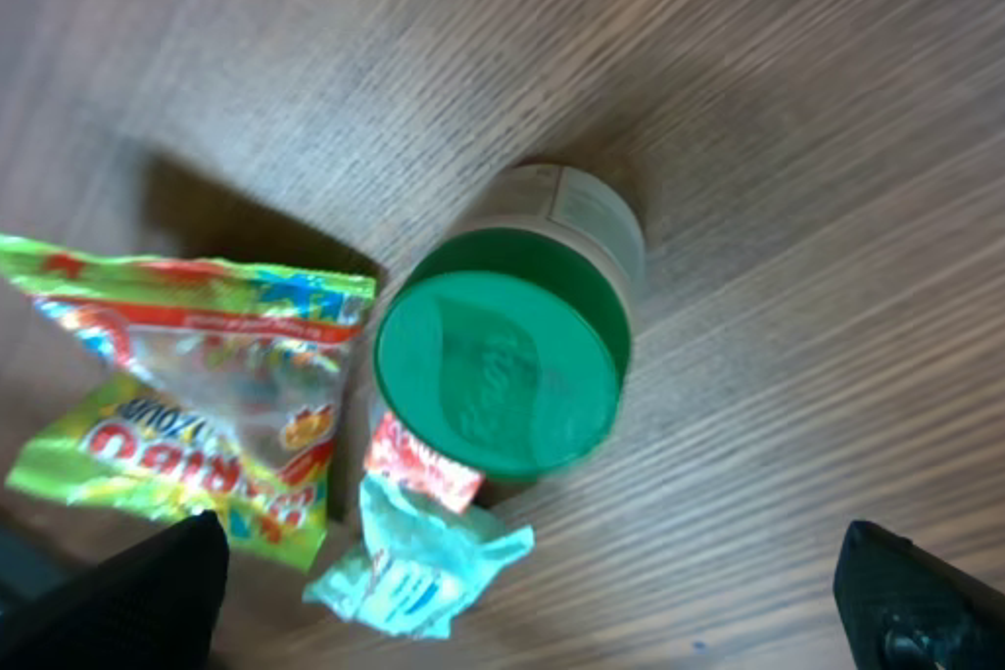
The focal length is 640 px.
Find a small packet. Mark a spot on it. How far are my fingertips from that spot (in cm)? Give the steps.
Where the fingertips would meet: at (529, 548), depth ≈ 9.5 cm
Small packet: at (134, 455), depth ≈ 28.4 cm
Ahead = object depth - fingertip depth = 28.4 - 9.5 = 18.9 cm
Right of the fingertips ≈ -17.9 cm
Down from the fingertips ≈ 2.9 cm
Total distance = √(ahead² + right² + down²) = √(18.9² + (-17.9)² + 2.9²) = 26.2 cm
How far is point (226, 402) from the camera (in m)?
0.259
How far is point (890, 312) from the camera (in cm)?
21.7
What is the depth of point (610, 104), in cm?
20.3
